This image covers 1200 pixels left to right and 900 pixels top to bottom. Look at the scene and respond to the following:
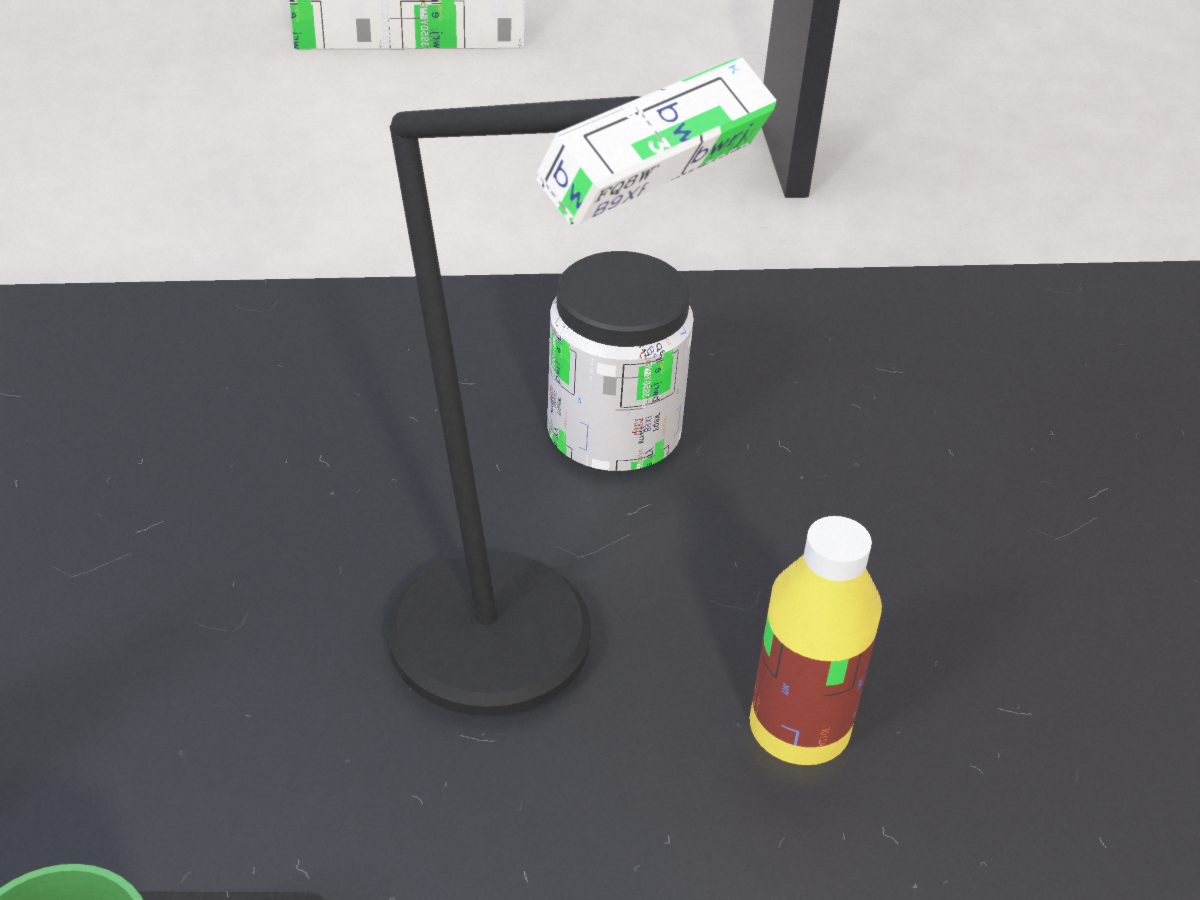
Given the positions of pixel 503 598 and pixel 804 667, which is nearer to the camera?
pixel 804 667

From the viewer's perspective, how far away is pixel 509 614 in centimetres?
84.5

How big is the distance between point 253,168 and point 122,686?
1.627m

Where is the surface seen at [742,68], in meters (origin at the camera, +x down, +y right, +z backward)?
(-0.140, 0.052, -0.568)

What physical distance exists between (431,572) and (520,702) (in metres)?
0.101

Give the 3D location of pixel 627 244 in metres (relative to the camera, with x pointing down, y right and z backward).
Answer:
(-0.296, 0.040, -2.223)

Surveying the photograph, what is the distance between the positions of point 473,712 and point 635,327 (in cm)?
23.7

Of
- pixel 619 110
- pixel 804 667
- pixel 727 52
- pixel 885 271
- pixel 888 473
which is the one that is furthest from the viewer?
pixel 727 52

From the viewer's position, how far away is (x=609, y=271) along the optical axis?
3.022 feet

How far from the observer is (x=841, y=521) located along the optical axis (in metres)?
0.735

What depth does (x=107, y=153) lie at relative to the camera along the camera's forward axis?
2.339 metres

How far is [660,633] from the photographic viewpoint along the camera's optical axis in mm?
863

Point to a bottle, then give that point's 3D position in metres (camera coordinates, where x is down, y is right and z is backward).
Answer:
(817, 646), at (0.094, 0.104, -0.739)

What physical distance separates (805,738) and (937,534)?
0.200 m

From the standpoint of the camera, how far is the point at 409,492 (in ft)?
3.076

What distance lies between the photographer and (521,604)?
0.850 metres

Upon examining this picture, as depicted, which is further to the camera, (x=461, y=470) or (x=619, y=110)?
(x=461, y=470)

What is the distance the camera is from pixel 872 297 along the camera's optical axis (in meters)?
1.106
